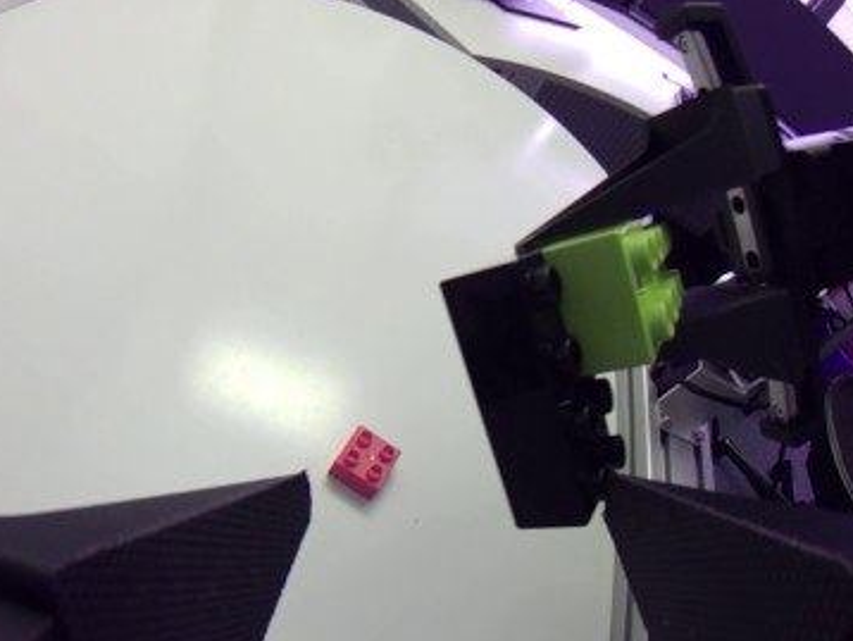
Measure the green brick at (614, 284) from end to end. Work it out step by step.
Physical size ≈ 3.1 cm
Edges: (598, 231), (639, 366)
Size in pixels = sqrt((639 - 598)^2 + (366 - 231)^2) = 141 px
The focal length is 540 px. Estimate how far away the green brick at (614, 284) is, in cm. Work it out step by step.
Depth = focal length * physical size / size in pixels = 540 * 3.1 / 141 = 11.9 cm
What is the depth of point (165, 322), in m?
0.32
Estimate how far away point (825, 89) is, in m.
1.32
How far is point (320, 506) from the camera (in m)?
0.30
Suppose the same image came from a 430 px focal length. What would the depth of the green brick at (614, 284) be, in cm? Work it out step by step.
Depth = focal length * physical size / size in pixels = 430 * 3.1 / 141 = 9.5 cm
